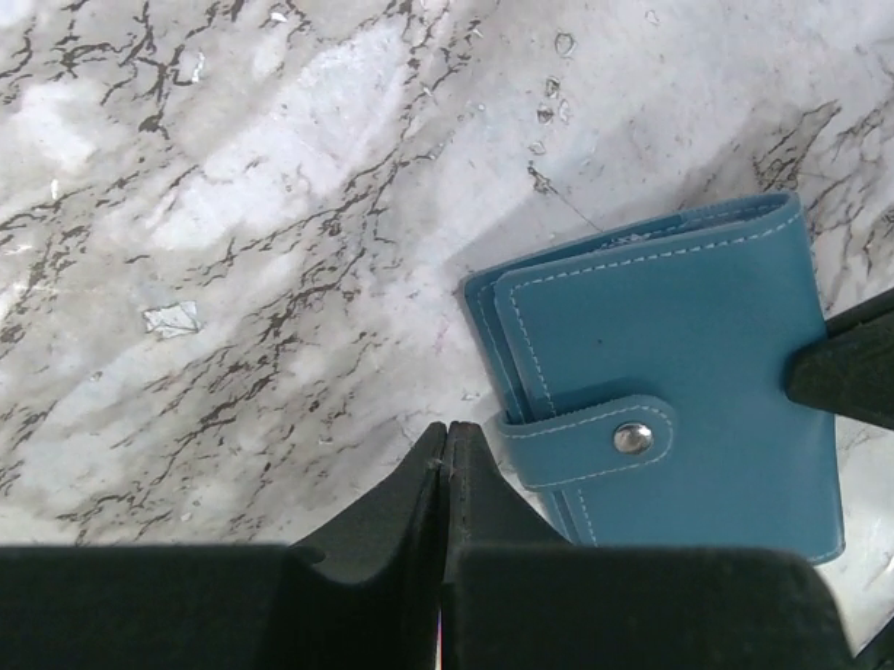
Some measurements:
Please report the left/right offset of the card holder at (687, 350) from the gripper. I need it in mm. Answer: right 57
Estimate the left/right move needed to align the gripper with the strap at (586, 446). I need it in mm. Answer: right 34
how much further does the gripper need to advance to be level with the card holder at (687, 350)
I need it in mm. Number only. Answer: 16
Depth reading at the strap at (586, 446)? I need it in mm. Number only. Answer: 162
